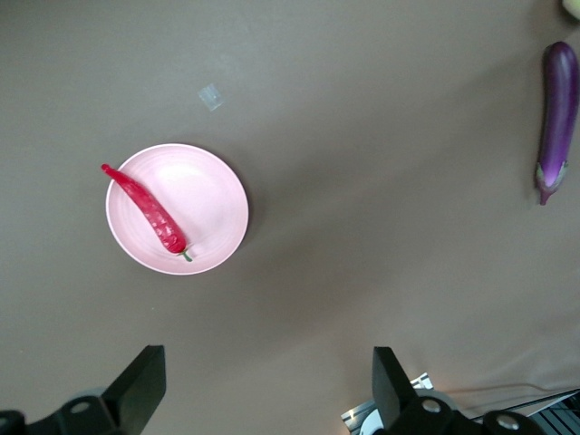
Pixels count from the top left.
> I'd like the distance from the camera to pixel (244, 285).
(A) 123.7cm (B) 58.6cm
(B)
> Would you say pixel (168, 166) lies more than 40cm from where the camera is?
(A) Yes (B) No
(A)
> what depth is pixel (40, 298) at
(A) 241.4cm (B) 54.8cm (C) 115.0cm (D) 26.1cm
(B)
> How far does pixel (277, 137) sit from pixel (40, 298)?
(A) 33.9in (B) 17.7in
(B)
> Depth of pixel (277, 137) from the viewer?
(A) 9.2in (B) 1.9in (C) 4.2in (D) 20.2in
(D)
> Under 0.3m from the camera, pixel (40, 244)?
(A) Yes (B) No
(B)
